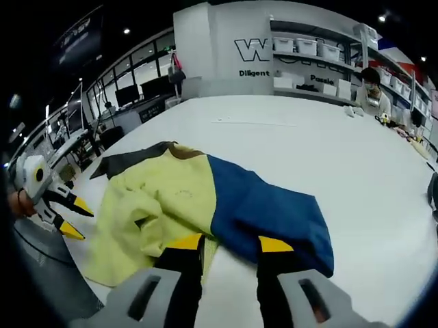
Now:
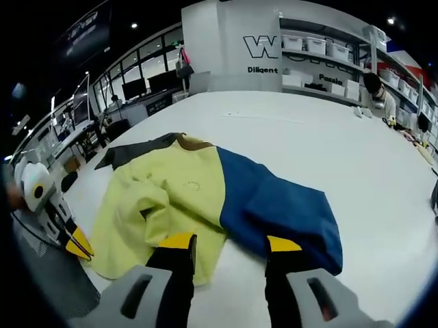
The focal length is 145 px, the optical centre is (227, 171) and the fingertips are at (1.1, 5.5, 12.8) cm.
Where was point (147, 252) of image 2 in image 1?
[144, 260]
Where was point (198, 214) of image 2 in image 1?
[190, 222]
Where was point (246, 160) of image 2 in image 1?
[236, 167]
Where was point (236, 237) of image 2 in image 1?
[228, 244]
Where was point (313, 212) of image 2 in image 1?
[303, 216]
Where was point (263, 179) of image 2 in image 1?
[252, 186]
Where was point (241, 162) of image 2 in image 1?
[232, 169]
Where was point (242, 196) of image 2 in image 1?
[232, 203]
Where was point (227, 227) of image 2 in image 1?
[218, 235]
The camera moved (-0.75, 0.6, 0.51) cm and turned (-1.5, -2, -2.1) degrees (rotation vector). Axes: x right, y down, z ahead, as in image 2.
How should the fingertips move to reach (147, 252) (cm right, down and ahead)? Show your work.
In image 1: (144, 260)
Lens distortion: too large to triangulate
Estimated depth ~ 13.2 cm
Right of the camera ~ -9.5 cm
Down from the camera ~ 9.6 cm
From the fingertips = (right, down, depth) - fingertips = (-9.5, 9.6, 13.2) - (1.1, 5.5, 12.8) = (-10.6, 4.1, 0.4) cm
Between the fingers? no
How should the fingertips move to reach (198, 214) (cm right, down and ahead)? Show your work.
In image 1: (190, 222)
Lens distortion: small
With the camera's turn undone = (190, 222) rotated by (1.5, 2, 2.1) degrees = (194, 216)
Parallax in x = 194 - 198 = -4 px, too small to triangulate
Estimated depth ~ 17.2 cm
Right of the camera ~ -3.7 cm
Down from the camera ~ 5.3 cm
From the fingertips = (right, down, depth) - fingertips = (-3.7, 5.3, 17.2) - (1.1, 5.5, 12.8) = (-4.8, -0.2, 4.4) cm
Between the fingers? no
